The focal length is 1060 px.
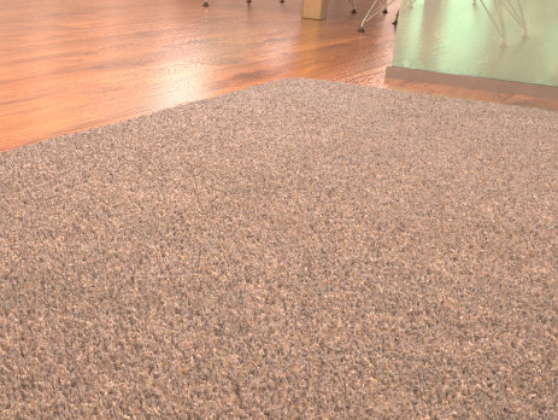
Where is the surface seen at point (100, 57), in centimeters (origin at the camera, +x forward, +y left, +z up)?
(251, 42, 36)

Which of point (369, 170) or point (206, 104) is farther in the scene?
point (206, 104)

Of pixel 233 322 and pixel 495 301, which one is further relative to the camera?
pixel 495 301

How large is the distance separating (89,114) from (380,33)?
7.12 feet

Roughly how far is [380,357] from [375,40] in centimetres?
281

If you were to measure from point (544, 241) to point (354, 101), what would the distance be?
0.91 metres

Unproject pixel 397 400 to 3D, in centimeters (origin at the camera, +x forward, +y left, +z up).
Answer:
(73, -8, -13)

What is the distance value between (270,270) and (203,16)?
119 inches

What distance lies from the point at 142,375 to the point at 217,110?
114 cm

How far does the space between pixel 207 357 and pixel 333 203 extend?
1.66ft

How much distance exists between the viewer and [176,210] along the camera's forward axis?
1.14m

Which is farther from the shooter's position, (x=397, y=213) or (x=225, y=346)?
(x=397, y=213)

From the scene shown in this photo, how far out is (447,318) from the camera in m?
0.90

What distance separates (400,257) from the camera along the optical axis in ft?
3.47

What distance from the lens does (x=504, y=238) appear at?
1.16 m

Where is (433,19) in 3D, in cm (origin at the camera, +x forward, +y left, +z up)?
(255, -35, 43)

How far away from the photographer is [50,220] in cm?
106

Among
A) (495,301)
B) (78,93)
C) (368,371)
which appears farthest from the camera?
(78,93)

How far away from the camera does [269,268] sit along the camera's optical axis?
3.22 feet

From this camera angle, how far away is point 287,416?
680 mm

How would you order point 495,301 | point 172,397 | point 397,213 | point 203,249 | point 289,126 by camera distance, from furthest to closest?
point 289,126, point 397,213, point 203,249, point 495,301, point 172,397

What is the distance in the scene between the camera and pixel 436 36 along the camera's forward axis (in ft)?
8.39

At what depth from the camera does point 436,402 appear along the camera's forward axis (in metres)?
0.73
